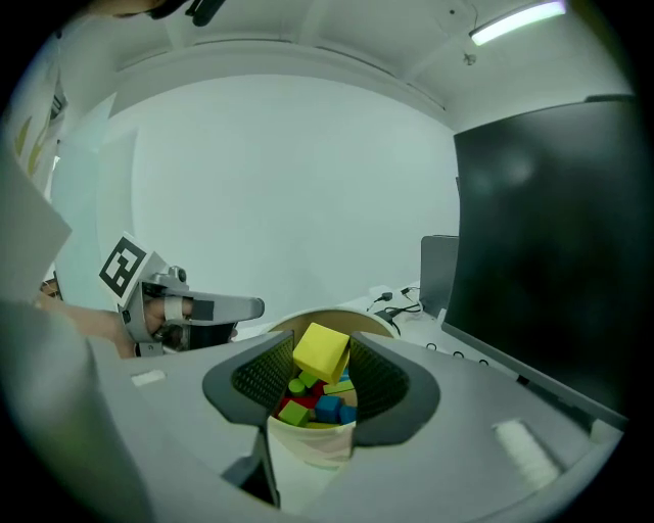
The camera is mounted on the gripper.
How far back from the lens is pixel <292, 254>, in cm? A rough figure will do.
roughly 50 centimeters
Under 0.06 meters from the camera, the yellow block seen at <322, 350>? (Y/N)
N
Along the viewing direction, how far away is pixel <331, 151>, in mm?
roughly 478 millimeters
